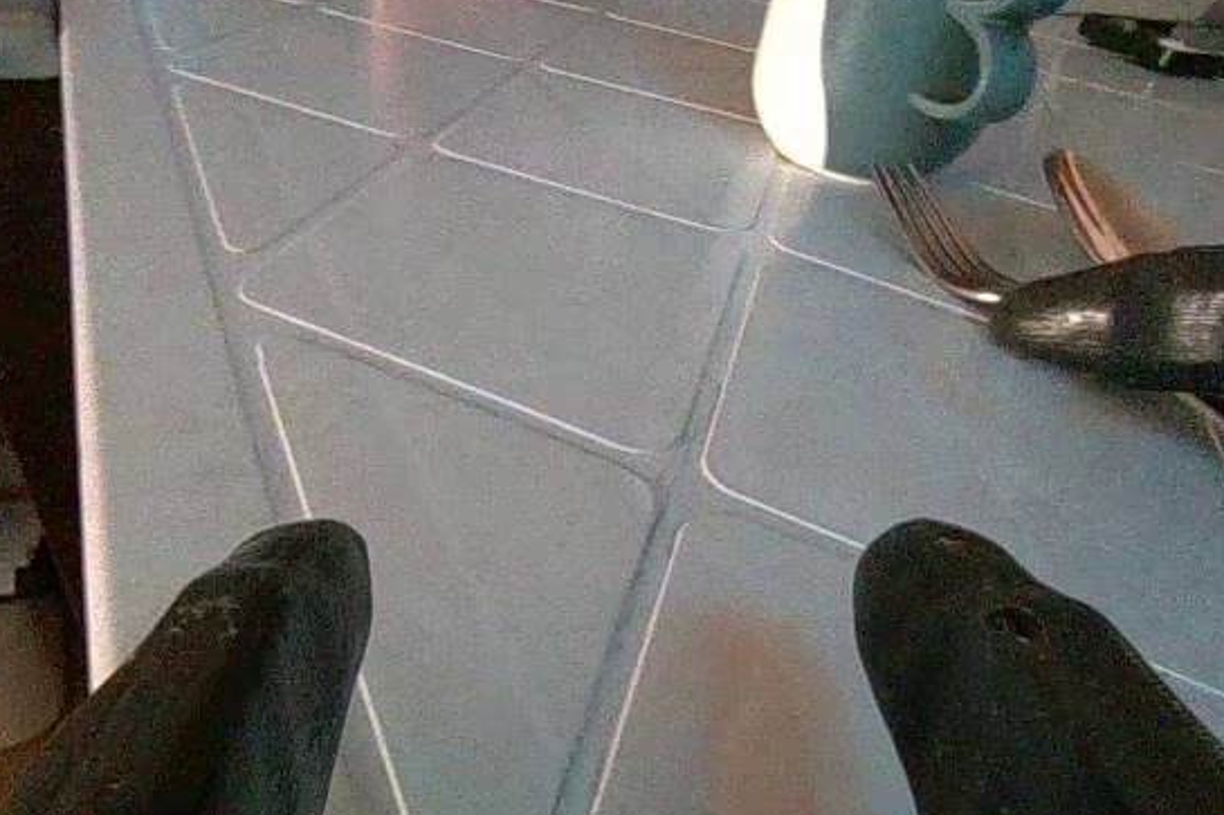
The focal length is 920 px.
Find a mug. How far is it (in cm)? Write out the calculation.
Position in the image: (870, 72)
Opposite edges: (753, 80), (1034, 80)
Apparent size = 1034 - 753 = 281 px
Actual size ~ 8.3 cm
Depth = focal length * actual size / apparent size = 920 * 8.3 / 281 = 27.2 cm
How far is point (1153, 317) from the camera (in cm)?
19.0
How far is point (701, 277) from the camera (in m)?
0.234
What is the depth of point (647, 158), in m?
0.287
